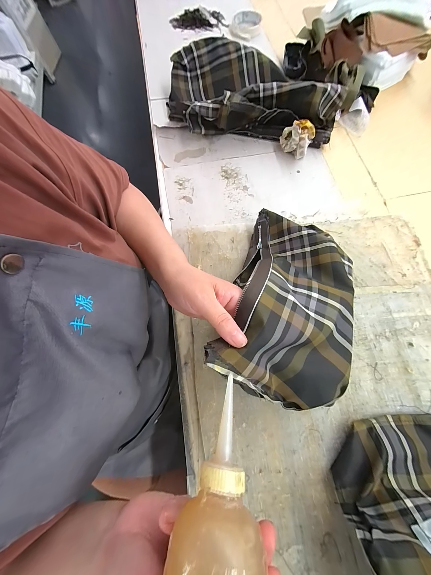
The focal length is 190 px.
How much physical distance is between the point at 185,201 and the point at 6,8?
2.160 meters

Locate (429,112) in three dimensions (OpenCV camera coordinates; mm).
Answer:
(535, -436, 482)

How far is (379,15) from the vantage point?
45.0 cm

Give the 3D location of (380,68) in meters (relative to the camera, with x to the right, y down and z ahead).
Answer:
(0.384, -0.510, 0.450)

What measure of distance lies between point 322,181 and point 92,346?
511 millimetres

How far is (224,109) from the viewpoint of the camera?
15.52 inches

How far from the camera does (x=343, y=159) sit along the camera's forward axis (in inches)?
17.50

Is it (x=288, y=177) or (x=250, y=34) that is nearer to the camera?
(x=288, y=177)

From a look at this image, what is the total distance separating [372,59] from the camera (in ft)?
1.467

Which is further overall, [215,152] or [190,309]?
[215,152]

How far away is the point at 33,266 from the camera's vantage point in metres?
0.155

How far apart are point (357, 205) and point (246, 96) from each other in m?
0.332

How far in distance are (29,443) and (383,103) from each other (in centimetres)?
88.6

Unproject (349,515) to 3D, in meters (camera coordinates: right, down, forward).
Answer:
(0.162, 0.276, 0.234)

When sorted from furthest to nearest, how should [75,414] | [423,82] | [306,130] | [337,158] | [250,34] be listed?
[250,34] > [423,82] > [337,158] > [306,130] > [75,414]

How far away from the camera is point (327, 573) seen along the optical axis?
0.238 meters

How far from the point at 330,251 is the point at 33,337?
0.346 m

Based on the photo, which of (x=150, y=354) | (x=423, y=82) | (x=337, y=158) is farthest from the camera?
(x=423, y=82)

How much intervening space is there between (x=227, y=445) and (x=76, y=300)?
0.177 metres

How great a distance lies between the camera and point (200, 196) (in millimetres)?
411

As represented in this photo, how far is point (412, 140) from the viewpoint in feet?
1.481

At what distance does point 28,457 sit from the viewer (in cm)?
14.9

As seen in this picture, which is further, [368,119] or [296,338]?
[368,119]
